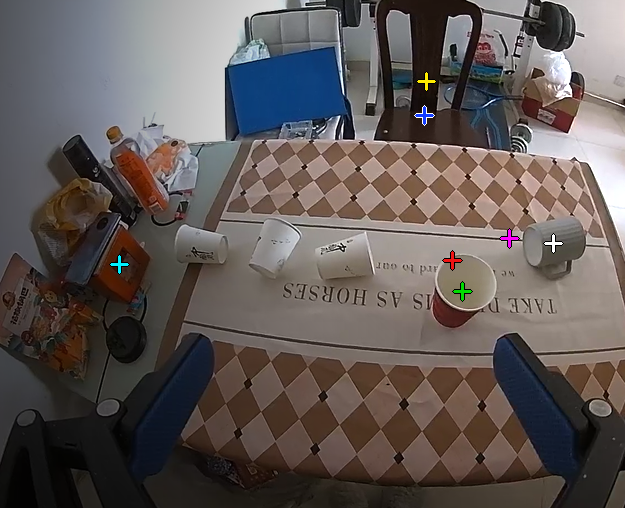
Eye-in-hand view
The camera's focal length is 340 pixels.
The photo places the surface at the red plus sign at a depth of 18.1 inches.
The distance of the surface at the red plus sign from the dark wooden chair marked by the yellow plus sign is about 43.3 inches.
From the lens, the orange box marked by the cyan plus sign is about 23.2 inches away.
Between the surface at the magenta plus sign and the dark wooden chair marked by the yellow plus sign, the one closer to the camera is the surface at the magenta plus sign.
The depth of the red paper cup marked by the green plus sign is 18.7 inches.
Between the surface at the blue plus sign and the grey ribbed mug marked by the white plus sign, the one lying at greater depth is the surface at the blue plus sign.
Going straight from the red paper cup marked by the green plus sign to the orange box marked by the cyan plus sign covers 24.2 inches.
